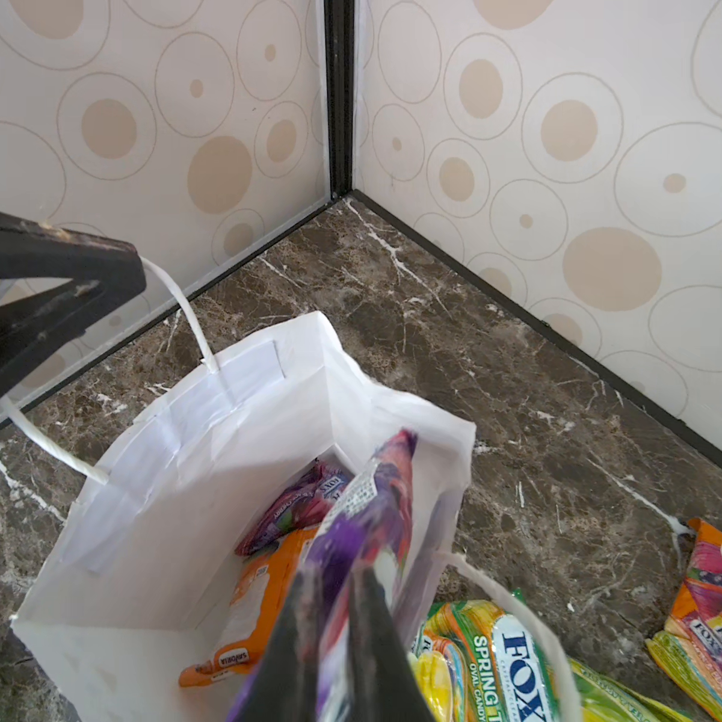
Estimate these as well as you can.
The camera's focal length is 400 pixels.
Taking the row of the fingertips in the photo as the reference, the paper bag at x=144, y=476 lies above it.
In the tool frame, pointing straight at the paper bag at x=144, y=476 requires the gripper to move down.
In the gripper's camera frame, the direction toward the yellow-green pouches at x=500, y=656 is down.
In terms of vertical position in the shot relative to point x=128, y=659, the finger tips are further up.
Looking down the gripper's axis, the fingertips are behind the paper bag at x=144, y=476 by 112 mm.
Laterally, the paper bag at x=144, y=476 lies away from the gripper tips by 103 mm left.
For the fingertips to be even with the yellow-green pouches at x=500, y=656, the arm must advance 134 mm.
